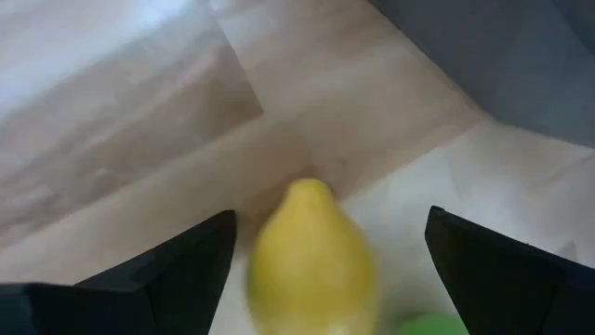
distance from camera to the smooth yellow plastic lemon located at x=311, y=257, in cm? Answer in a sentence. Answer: The smooth yellow plastic lemon located at x=311, y=257 sits 9.8 cm from the camera.
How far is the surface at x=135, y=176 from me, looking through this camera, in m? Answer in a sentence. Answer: Relative to the camera, the surface at x=135, y=176 sits at a depth of 0.097 m.
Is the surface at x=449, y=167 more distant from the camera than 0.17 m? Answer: No
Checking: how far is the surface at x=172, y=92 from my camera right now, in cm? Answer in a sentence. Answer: The surface at x=172, y=92 has a depth from the camera of 9.3 cm.
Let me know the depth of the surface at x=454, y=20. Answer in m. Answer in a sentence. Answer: The surface at x=454, y=20 is at a depth of 0.097 m.
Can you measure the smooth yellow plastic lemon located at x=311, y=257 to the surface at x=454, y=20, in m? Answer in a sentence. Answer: The distance from the smooth yellow plastic lemon located at x=311, y=257 to the surface at x=454, y=20 is 0.090 m.
